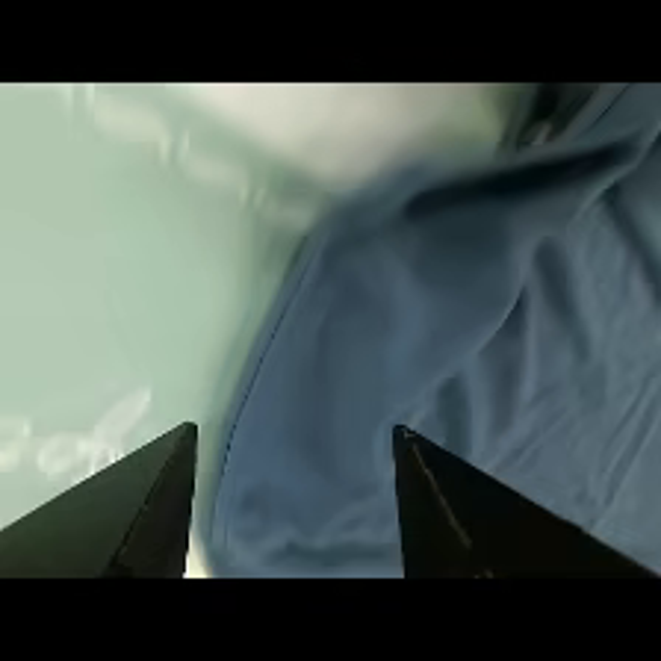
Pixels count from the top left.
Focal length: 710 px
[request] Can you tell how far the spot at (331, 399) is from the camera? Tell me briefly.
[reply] The estimated depth of the spot at (331, 399) from the camera is 305 mm.
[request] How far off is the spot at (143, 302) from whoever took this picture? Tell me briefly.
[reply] The range from the camera to the spot at (143, 302) is 242 mm.
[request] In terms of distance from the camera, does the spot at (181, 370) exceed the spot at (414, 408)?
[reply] no
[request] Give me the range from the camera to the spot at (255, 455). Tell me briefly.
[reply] Along the camera's viewing axis, the spot at (255, 455) is 294 mm out.
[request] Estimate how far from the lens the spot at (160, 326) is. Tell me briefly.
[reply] The spot at (160, 326) is at a depth of 249 mm.
